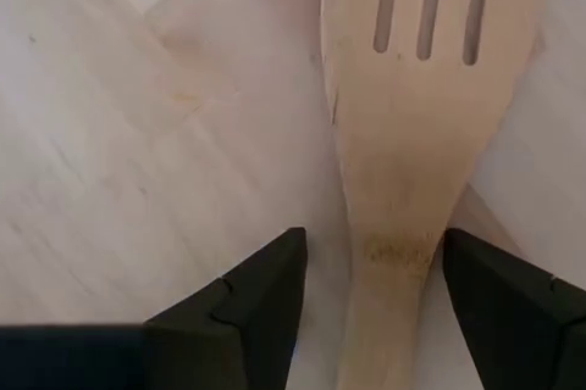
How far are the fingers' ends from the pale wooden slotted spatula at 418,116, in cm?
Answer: 3.8 cm.
